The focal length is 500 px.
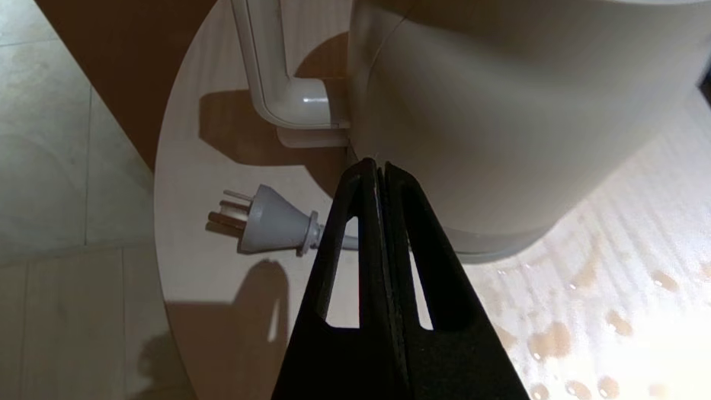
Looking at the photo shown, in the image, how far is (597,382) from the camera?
0.895 feet

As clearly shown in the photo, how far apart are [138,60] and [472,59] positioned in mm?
573

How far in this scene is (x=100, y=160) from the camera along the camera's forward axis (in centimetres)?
114.0

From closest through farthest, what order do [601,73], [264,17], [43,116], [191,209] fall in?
[601,73] → [264,17] → [191,209] → [43,116]

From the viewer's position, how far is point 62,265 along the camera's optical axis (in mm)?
1034

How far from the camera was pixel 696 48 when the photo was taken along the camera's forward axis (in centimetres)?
16.4

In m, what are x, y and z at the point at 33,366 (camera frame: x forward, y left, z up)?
(0.951, 0.631, -0.326)

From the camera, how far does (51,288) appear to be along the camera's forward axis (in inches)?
39.88

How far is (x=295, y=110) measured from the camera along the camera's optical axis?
245 millimetres

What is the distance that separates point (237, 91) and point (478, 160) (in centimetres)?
19.5

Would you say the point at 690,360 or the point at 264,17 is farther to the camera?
the point at 690,360

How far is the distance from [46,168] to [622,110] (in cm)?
124.3

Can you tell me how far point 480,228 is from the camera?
0.25m

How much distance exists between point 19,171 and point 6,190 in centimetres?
5.2

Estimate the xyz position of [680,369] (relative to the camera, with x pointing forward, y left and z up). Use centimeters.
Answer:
(27.8, -17.7, -9.3)

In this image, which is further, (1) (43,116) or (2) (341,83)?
(1) (43,116)

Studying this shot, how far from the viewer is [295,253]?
0.29 m

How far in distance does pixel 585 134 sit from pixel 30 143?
129.0 cm

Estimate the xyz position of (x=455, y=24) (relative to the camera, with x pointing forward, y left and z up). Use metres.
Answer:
(0.166, -0.033, 0.058)

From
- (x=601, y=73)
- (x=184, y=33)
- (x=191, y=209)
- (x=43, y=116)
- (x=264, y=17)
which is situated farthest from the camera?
(x=43, y=116)

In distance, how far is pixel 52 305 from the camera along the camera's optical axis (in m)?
1.00

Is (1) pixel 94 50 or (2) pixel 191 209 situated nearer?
(2) pixel 191 209

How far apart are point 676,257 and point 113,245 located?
1039 mm
